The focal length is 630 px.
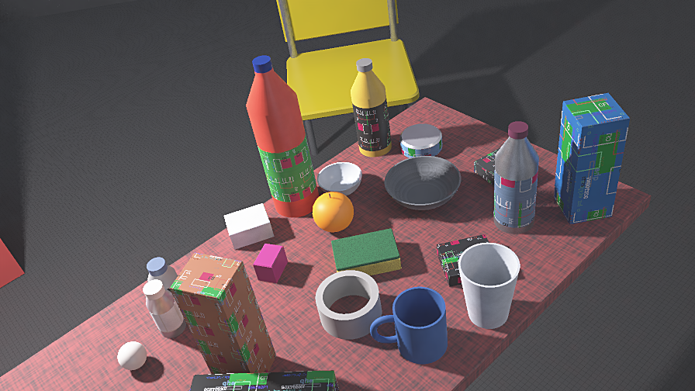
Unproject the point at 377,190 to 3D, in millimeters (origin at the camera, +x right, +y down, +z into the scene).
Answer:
(58, -10, 1225)

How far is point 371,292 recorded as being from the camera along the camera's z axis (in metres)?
0.99

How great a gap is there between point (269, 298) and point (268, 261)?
0.202 ft

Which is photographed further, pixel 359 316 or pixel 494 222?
pixel 494 222

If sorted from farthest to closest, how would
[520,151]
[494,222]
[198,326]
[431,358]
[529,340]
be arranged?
[529,340] → [494,222] → [520,151] → [431,358] → [198,326]

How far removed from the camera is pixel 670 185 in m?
2.25

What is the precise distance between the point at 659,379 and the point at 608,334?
7.00 inches

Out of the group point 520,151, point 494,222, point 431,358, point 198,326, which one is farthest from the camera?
point 494,222

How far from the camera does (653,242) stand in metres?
2.06

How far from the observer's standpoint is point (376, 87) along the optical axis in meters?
1.21

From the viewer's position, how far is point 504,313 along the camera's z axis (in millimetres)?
930

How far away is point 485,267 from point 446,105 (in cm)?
193.5

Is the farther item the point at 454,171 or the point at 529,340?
the point at 529,340

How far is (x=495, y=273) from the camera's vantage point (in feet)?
3.15

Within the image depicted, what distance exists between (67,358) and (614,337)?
1459 mm

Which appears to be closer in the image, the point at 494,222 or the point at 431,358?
the point at 431,358

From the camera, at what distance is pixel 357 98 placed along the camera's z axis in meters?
1.22

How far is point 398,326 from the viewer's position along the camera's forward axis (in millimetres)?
891

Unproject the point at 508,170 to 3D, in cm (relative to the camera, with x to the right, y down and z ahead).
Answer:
(25.5, -4.0, 100.5)

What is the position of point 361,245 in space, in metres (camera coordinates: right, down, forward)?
(0.024, 0.085, 1.073)

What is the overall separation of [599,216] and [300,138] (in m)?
0.53

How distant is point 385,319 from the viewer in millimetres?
900

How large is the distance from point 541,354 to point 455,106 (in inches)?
51.04
